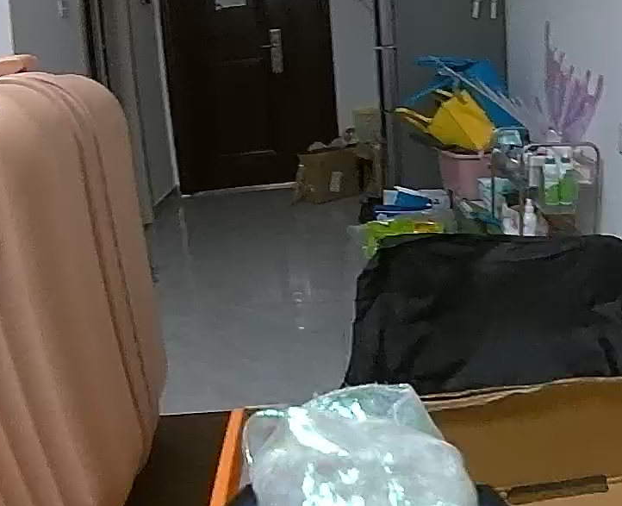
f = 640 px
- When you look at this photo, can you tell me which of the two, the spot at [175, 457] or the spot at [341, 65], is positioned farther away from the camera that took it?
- the spot at [341, 65]
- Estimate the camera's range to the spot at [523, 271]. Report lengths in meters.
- 1.05 m
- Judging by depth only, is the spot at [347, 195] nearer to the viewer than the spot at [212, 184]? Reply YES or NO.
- YES
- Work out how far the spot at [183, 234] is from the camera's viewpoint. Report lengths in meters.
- 3.76 m
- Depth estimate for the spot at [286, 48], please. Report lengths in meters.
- 4.41 m
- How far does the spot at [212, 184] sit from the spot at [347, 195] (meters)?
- 1.17 m
